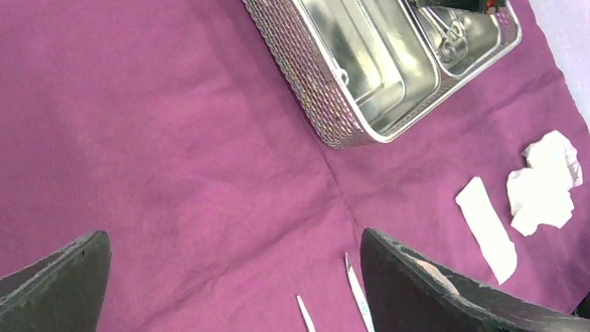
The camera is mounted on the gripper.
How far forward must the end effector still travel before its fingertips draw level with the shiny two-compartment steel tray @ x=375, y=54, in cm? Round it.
35
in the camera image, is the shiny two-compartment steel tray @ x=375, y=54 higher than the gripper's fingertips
yes
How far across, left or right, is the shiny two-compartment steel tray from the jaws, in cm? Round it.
16 right
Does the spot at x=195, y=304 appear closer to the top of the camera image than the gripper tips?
no
